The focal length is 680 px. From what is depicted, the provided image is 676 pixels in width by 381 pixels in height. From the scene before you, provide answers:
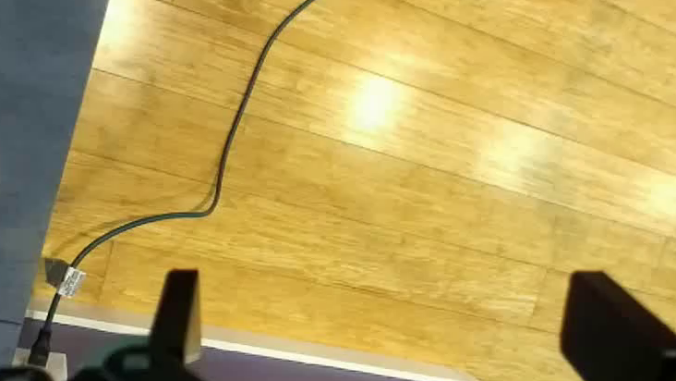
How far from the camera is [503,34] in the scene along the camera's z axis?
1574mm

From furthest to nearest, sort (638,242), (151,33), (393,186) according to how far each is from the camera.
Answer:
(638,242) → (393,186) → (151,33)

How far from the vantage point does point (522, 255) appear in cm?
168.5

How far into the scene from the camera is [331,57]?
141.5 cm

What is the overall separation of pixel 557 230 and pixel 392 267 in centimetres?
44.3

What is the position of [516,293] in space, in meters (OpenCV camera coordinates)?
(0.428, 0.252, 1.698)

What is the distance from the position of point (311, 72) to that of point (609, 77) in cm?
75.5

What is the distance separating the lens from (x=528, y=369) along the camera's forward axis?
5.747 feet

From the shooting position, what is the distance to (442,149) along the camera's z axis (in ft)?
5.101

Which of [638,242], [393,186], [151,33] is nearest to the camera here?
[151,33]

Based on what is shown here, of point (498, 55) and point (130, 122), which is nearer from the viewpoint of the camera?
point (130, 122)

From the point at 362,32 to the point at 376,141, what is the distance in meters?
0.229

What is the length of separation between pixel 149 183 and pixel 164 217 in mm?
79

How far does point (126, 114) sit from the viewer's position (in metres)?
1.254

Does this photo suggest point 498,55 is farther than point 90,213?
Yes

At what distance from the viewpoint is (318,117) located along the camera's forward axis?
142.3cm

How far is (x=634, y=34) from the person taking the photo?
1.714 m

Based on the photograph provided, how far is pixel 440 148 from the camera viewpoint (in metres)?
1.553

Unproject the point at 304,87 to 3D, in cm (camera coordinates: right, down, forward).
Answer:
(-7.2, -21.0, 140.1)

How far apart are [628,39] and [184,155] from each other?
1093mm

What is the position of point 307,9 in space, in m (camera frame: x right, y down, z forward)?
(-0.063, -0.361, 1.378)

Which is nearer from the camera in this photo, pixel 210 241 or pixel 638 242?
pixel 210 241

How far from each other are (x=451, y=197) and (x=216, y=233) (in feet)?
1.803
